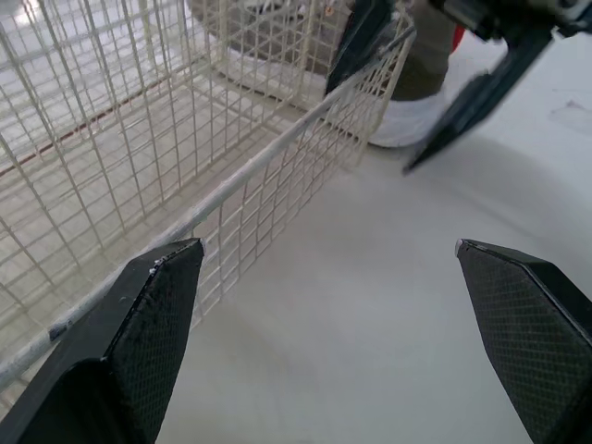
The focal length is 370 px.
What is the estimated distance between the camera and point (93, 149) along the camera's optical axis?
25.7 centimetres

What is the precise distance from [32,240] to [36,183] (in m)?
0.048

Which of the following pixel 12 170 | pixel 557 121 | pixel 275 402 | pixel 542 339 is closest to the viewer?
pixel 542 339

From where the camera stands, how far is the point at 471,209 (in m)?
0.277

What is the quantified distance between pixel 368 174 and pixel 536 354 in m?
0.225

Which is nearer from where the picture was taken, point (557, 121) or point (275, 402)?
point (275, 402)

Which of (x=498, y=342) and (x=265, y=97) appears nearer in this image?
(x=498, y=342)

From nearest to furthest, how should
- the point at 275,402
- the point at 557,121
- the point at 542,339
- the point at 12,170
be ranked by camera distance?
1. the point at 542,339
2. the point at 275,402
3. the point at 12,170
4. the point at 557,121

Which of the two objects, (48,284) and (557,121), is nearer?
(48,284)

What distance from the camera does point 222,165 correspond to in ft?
0.899

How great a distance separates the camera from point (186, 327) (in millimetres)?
84

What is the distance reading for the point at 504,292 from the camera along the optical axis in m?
0.079

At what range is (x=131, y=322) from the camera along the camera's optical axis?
0.197ft

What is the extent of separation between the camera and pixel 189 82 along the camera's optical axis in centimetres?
31.3

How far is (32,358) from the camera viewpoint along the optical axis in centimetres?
7.9

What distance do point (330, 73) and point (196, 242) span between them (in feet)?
0.404

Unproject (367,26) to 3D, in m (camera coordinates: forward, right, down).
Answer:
(0.172, 0.033, -0.093)

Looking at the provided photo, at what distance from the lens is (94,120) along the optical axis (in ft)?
0.904

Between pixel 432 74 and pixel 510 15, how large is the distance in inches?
4.20

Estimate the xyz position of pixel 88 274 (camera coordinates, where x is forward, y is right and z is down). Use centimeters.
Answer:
(20.5, -11.9, 3.0)

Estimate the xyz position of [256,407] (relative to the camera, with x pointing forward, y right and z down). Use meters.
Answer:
(0.170, -0.019, 0.087)

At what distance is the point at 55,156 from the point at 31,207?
0.132 ft

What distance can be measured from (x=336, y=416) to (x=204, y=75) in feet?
0.937
